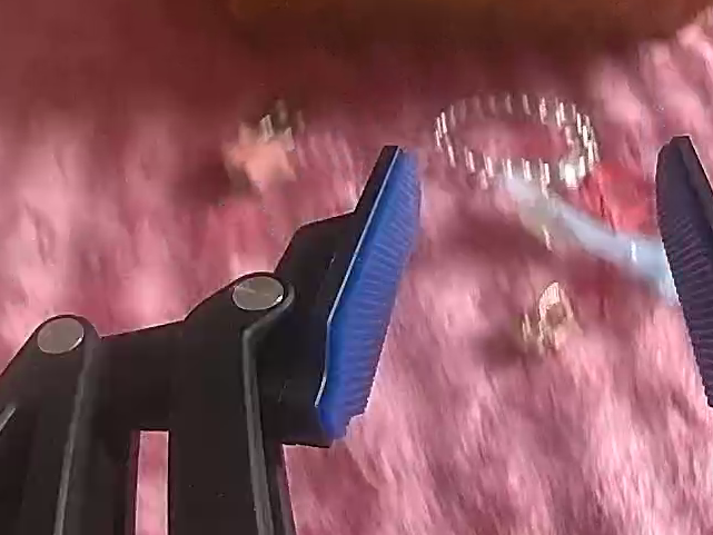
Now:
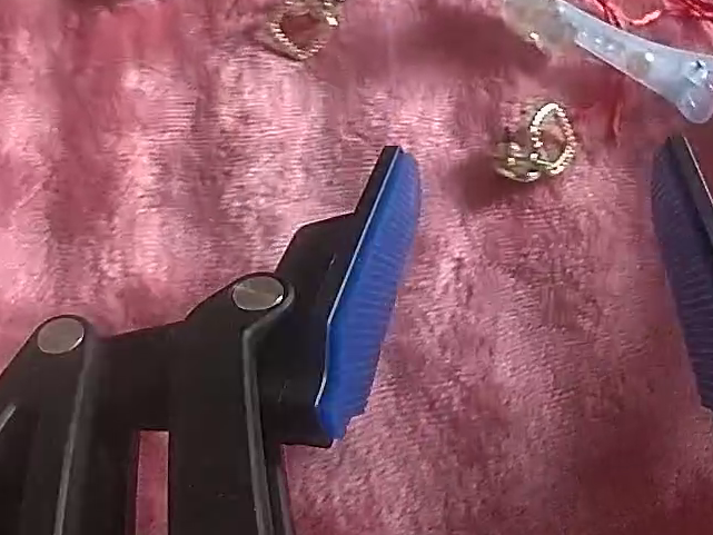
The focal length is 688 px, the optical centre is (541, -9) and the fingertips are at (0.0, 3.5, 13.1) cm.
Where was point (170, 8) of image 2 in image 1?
[262, 212]
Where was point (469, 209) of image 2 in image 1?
[492, 367]
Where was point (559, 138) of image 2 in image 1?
[561, 315]
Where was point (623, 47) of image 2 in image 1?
[614, 242]
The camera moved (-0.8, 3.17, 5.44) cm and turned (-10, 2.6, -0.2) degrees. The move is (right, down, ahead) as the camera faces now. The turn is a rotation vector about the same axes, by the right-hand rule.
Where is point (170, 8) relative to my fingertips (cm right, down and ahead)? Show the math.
Same point in image 1: (262, 212)
Lens distortion: too large to triangulate
Depth by eye ~ 15.3 cm
Right of the camera ~ -9.2 cm
Down from the camera ~ 0.4 cm
From the fingertips = (right, down, depth) - fingertips = (-9.2, 0.4, 15.3) - (0.0, 3.5, 13.1) = (-9.2, -3.1, 2.2) cm
Would closing now pinch that exact spot? no
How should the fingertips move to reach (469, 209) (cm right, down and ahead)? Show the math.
Same point in image 1: (492, 367)
Lens distortion: too large to triangulate
Depth by eye ~ 14.4 cm
Right of the camera ~ -1.6 cm
Down from the camera ~ 4.8 cm
From the fingertips = (right, down, depth) - fingertips = (-1.6, 4.8, 14.4) - (0.0, 3.5, 13.1) = (-1.6, 1.3, 1.3) cm
Would closing now pinch that exact spot? maybe
